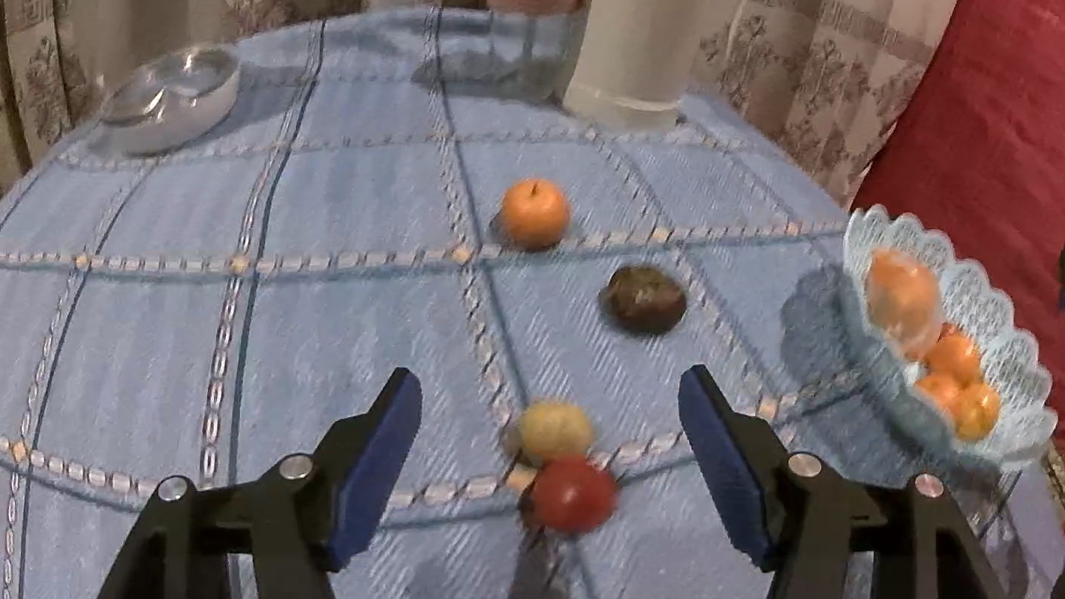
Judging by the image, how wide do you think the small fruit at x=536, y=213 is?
Probably around 3.9 centimeters.
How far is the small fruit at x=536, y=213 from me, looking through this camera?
Somewhere near 25.1 centimeters.
